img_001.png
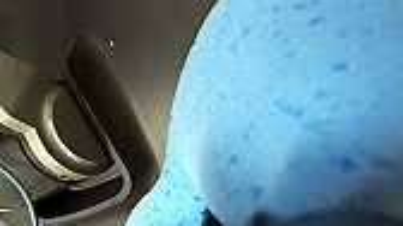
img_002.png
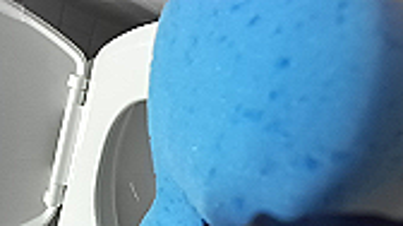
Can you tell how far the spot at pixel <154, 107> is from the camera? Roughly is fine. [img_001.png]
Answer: ~282 millimeters
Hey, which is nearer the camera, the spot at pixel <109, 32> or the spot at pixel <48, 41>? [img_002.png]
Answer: the spot at pixel <48, 41>
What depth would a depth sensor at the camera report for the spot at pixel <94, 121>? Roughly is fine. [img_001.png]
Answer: ~257 millimeters
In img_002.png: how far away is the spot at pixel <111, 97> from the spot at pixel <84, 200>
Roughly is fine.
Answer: ~164 millimeters
